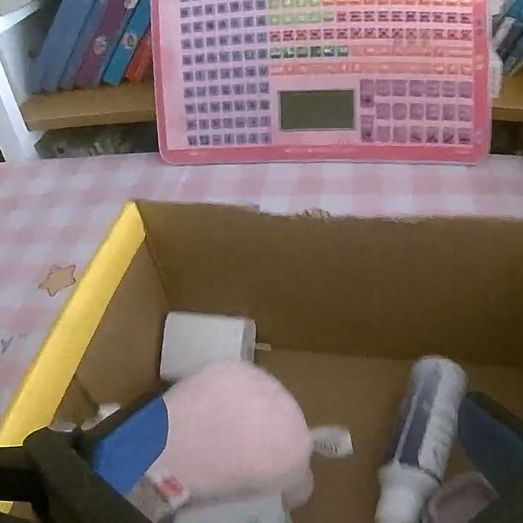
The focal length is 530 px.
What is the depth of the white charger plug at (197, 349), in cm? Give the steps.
Real size ~ 5.6 cm
Opposite edges: (161, 346), (253, 354)
Size in the image = sqrt((253 - 161)**2 + (354 - 346)**2) = 92 px
Distance = focal length * real size / size in the image = 530 * 5.6 / 92 = 32.3 cm
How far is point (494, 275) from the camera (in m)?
0.257
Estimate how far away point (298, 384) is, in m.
0.319
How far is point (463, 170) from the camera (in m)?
0.462
